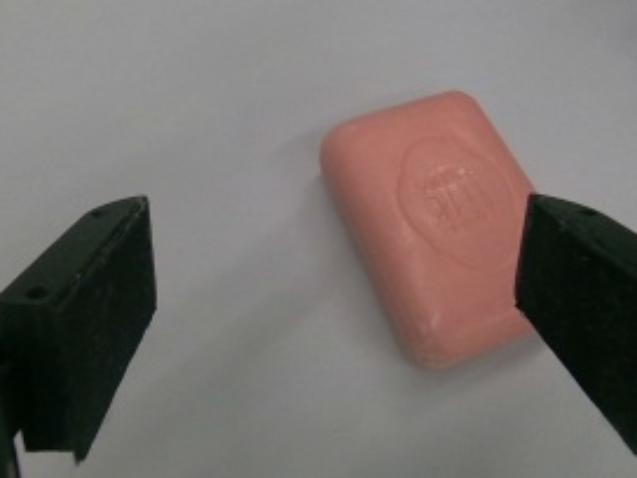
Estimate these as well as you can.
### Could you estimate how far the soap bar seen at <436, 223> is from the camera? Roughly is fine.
about 14 cm

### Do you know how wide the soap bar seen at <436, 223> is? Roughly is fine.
about 5 cm

